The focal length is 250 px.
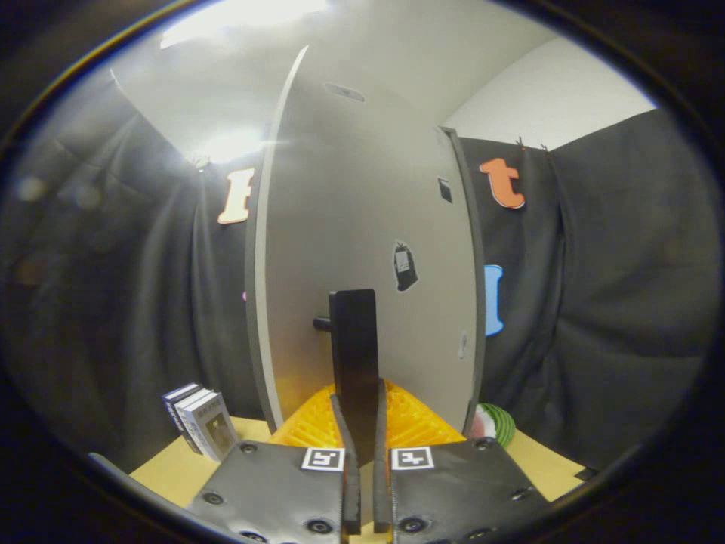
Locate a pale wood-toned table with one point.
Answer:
(181, 473)

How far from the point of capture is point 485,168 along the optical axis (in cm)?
92.9

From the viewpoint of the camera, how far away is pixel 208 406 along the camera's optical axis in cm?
40.7

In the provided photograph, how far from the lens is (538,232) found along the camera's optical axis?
2.929ft

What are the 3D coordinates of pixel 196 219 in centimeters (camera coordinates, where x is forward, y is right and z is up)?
(87.7, -71.6, 26.8)

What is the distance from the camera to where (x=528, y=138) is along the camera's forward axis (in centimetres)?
103.9

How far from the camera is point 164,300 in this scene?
644 millimetres

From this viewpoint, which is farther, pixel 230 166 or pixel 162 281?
pixel 230 166

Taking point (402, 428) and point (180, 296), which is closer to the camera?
point (402, 428)

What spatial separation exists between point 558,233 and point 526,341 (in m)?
0.591

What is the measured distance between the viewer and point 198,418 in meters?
0.358

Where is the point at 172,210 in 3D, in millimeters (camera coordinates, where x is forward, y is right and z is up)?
(739, -752, 289)

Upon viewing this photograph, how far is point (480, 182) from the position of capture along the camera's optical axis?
0.924m

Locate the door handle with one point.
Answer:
[355, 356]

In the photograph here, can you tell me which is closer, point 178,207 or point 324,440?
point 324,440

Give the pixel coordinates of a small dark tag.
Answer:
(405, 267)

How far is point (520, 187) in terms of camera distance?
91.7 centimetres

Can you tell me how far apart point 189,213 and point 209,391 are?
82.8cm

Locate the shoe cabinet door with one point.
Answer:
(362, 227)

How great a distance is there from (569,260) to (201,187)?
176.5cm

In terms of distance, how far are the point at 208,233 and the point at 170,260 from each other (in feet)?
0.706
